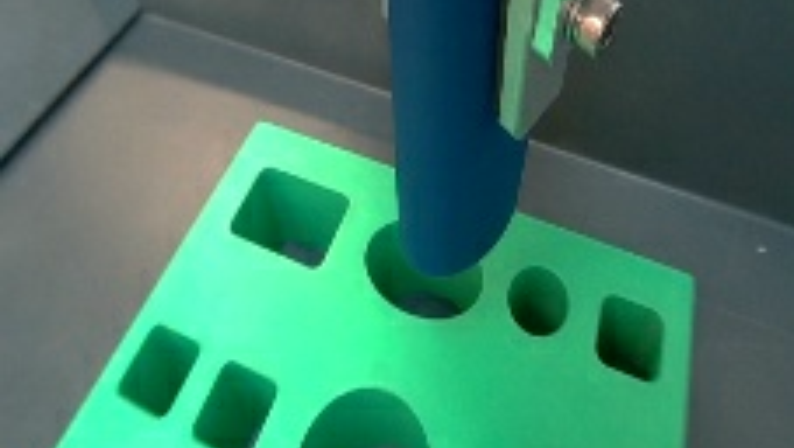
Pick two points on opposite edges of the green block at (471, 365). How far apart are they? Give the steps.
Physical size ≈ 24.2 cm
Edges: (110, 365), (687, 365)
Size in pixels = 687 - 110 = 577 px
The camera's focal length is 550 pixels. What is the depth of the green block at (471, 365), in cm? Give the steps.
Depth = focal length * physical size / size in pixels = 550 * 24.2 / 577 = 23.1 cm
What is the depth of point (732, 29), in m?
0.278
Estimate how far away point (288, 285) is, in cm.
24.9
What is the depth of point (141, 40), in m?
0.424
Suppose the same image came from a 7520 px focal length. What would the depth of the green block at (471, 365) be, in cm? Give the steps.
Depth = focal length * physical size / size in pixels = 7520 * 24.2 / 577 = 315.4 cm
